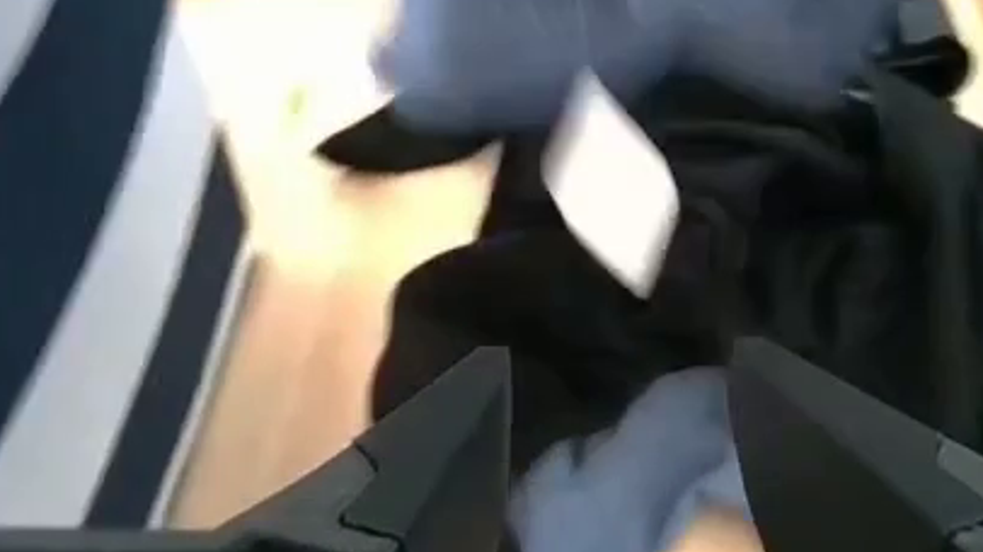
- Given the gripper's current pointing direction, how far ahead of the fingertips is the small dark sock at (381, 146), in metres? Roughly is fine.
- 0.36 m.
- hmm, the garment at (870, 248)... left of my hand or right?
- Right.
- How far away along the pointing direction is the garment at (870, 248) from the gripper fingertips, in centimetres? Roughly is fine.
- 21 cm.
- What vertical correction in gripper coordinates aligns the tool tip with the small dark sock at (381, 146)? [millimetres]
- 48 mm down.
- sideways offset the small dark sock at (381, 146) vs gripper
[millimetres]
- 116 mm left.
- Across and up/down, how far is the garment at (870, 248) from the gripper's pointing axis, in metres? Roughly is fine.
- 0.12 m right / 0.05 m down.
